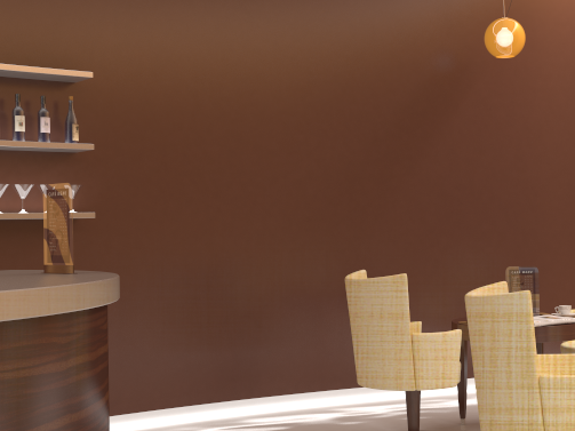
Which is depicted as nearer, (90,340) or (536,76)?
(90,340)

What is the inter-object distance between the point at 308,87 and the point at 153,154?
49.8 inches

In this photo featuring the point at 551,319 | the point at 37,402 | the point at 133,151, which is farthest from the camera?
the point at 133,151

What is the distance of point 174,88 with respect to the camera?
274 inches

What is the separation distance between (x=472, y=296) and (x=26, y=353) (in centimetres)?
179

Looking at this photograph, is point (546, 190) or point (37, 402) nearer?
point (37, 402)

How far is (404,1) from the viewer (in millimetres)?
7638

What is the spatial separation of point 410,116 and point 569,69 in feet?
4.69

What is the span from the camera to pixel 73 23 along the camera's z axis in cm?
661

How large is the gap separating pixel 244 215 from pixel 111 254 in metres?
0.98

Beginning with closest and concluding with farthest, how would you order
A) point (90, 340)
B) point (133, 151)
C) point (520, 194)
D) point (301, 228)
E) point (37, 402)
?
point (37, 402) → point (90, 340) → point (133, 151) → point (301, 228) → point (520, 194)

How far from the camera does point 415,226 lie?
25.0 feet

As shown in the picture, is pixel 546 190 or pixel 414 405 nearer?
pixel 414 405

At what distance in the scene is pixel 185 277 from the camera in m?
6.97

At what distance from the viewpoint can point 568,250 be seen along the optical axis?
7.93 m

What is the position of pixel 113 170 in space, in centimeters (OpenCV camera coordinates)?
(-112, -29, 673)

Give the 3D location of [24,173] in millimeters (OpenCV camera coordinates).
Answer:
(-1601, -260, 6400)

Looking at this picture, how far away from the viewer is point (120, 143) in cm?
676

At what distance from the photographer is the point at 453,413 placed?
686 centimetres

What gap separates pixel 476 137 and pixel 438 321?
1.45 metres

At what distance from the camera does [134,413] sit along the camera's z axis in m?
6.88

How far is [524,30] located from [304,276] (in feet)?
8.66

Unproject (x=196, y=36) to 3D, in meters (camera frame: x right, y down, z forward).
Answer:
(-0.62, -1.23, 7.04)
